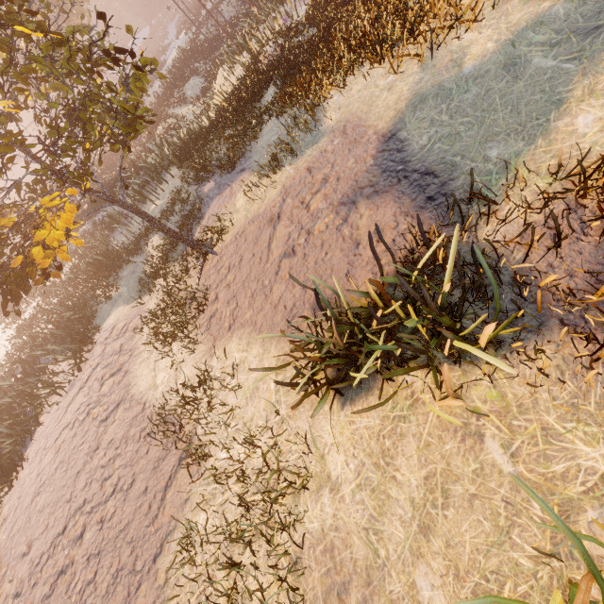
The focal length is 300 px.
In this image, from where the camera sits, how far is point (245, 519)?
4.09 meters

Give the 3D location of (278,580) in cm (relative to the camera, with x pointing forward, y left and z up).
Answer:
(344, 26, -318)

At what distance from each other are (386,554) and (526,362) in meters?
2.38

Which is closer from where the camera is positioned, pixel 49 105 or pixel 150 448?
pixel 49 105

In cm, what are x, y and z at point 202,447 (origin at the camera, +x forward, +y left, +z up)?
(532, 175, -257)

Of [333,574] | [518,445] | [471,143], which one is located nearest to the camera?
[518,445]

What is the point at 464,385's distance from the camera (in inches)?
127

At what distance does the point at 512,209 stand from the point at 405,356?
215cm

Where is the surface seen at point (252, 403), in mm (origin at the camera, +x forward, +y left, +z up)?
(5125, 841, -1722)

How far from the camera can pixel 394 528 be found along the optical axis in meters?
3.12

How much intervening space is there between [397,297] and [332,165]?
3.58 metres

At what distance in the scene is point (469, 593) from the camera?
102 inches

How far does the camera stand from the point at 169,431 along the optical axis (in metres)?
5.99

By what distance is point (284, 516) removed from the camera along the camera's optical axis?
3857mm

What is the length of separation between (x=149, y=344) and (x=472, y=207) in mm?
7875

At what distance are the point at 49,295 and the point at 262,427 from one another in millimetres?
16871

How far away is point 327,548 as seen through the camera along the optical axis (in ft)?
11.2

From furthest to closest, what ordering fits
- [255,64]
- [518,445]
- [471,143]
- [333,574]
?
[255,64] → [471,143] → [333,574] → [518,445]

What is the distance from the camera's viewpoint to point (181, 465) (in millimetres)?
5352

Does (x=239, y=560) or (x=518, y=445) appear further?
(x=239, y=560)

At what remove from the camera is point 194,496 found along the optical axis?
4.85 m

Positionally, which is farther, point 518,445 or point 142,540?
point 142,540

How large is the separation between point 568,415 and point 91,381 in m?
10.1
